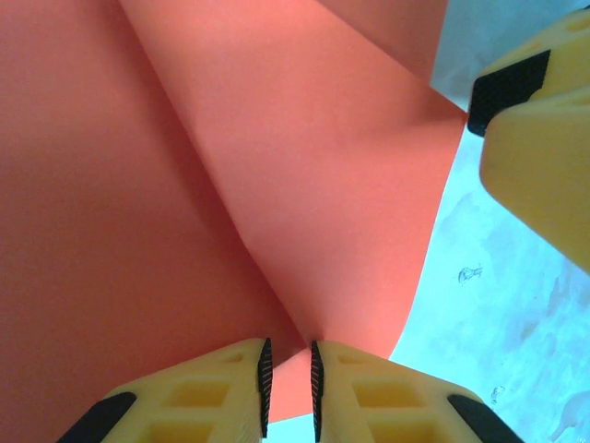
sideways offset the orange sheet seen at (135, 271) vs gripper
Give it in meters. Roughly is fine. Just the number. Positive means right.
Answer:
-0.03
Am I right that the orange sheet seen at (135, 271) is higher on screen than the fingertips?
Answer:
yes
